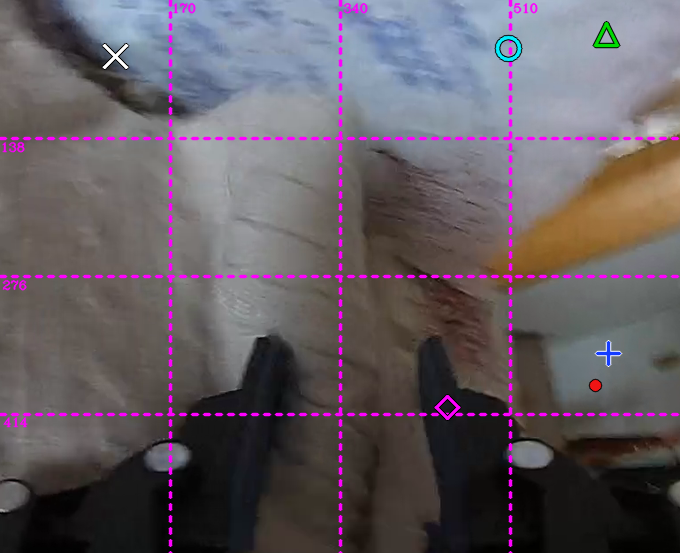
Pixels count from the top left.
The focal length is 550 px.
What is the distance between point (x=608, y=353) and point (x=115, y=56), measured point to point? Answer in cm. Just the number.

388.3

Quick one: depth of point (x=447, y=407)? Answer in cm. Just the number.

9.2

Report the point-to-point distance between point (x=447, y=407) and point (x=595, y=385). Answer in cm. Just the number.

391.2

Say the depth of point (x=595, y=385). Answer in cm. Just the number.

349.6

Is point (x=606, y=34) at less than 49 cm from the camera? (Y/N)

Y

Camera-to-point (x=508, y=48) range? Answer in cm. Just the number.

22.3

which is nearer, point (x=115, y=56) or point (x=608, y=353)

point (x=115, y=56)

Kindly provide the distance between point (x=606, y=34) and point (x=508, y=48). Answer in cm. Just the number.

7.5

